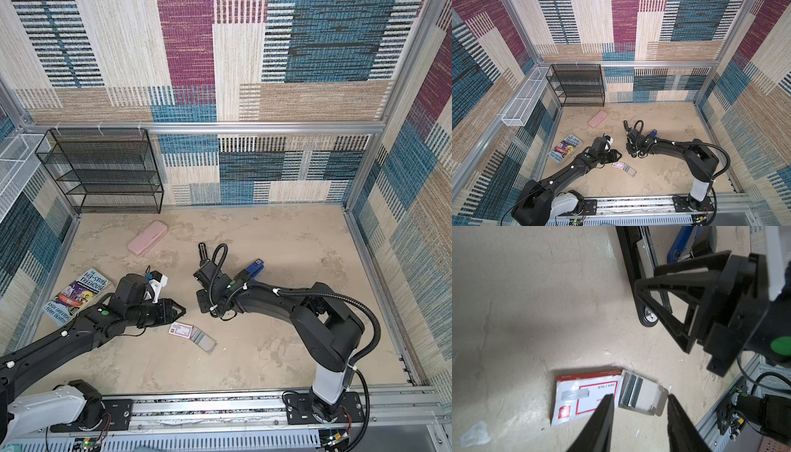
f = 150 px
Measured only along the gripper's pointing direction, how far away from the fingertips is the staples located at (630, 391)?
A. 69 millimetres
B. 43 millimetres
A
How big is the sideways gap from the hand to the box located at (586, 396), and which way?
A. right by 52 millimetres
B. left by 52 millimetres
B
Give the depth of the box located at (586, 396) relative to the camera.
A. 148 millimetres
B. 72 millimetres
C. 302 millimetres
A
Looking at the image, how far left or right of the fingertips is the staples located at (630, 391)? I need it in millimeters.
Left by 9 millimetres
